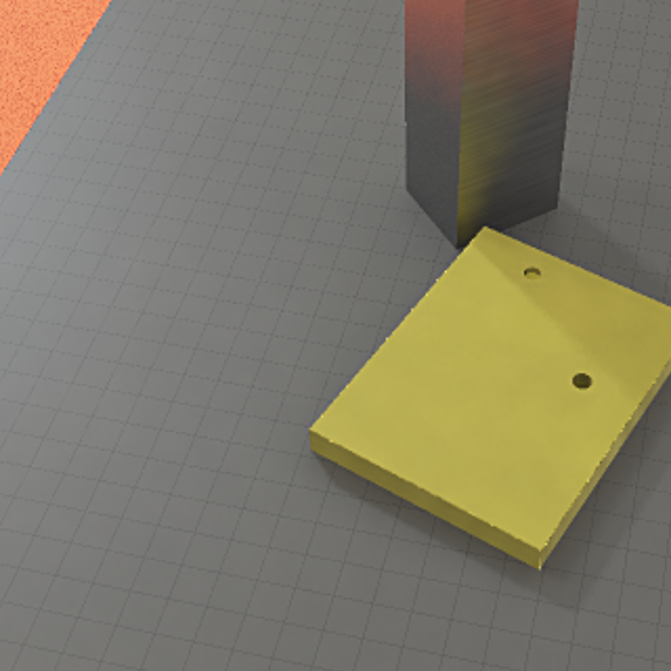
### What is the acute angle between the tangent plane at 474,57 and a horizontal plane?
About 90 deg.

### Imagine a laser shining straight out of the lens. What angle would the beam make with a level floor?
About 48 deg.

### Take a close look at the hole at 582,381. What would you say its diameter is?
About 1.3 cm.

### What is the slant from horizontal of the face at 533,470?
About 0 deg.

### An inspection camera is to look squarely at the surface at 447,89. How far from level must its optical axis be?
About 0 deg.

